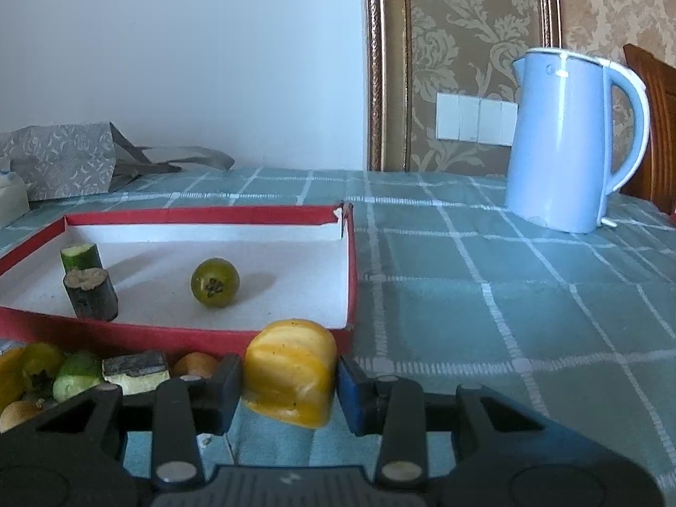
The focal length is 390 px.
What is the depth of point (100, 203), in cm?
53.4
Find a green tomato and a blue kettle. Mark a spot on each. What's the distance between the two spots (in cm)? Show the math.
Green tomato: pixel (216, 281), depth ≈ 25.9 cm
Blue kettle: pixel (559, 177), depth ≈ 38.2 cm
Gap across the image ≈ 40.4 cm
Depth gap = 38.2 − 25.9 = 12.3 cm
Total distance = √(gap across the image² + depth gap²) = √(40.4² + 12.3²) = 42.2 cm
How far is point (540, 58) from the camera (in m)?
0.35
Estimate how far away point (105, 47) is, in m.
0.73
